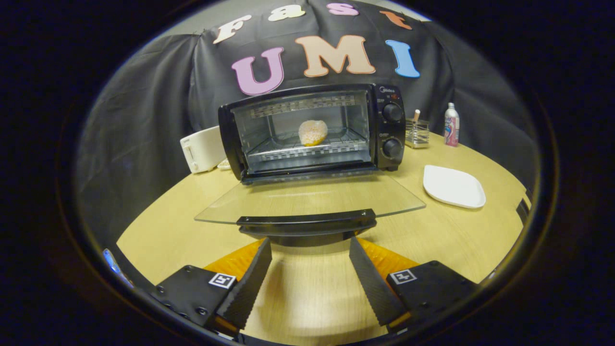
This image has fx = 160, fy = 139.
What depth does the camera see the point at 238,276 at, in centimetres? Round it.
7 centimetres
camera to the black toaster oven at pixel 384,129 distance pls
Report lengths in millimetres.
243 millimetres
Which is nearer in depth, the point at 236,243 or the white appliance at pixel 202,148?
The point at 236,243
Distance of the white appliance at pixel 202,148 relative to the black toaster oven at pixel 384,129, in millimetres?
560 millimetres
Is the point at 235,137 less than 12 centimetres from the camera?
No
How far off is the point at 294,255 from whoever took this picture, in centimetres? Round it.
15 centimetres
